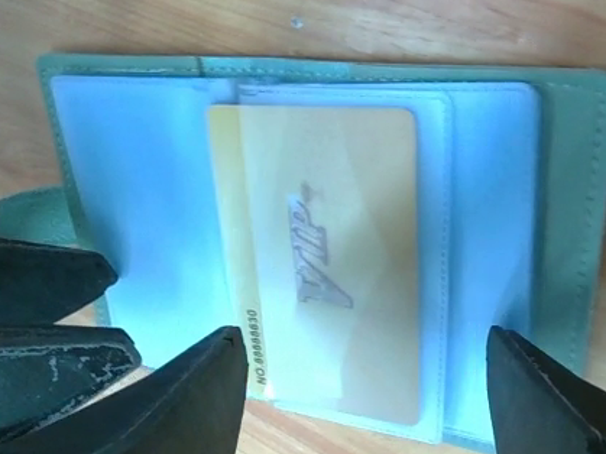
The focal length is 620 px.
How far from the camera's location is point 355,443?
192 millimetres

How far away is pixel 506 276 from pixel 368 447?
8.1cm

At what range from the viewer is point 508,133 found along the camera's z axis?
12.8 centimetres

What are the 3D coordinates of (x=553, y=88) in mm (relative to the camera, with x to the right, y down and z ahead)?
(52, -28, 125)

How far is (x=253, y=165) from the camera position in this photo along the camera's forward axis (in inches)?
6.20

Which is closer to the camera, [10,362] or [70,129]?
[10,362]

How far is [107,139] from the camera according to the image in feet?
0.604

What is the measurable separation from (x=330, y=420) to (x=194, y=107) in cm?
10.3

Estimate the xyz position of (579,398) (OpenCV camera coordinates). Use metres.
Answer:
(0.043, 0.027, 0.092)

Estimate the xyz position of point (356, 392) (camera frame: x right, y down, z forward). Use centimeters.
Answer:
(1.5, 4.6, 17.0)

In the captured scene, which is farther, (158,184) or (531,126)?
(158,184)

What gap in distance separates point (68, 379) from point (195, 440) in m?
0.071

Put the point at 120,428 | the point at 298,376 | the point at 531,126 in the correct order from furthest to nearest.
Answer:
the point at 298,376
the point at 531,126
the point at 120,428

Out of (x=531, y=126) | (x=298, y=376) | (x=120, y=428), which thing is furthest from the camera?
(x=298, y=376)

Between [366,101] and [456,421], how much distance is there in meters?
0.089

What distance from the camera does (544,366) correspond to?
108 mm

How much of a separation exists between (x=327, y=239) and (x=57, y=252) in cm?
8.4

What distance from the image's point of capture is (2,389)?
0.155 meters

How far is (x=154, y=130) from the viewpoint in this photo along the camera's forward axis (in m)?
0.174

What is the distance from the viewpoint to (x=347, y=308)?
0.160 m

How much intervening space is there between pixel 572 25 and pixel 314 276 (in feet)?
0.274

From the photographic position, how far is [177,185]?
179 mm
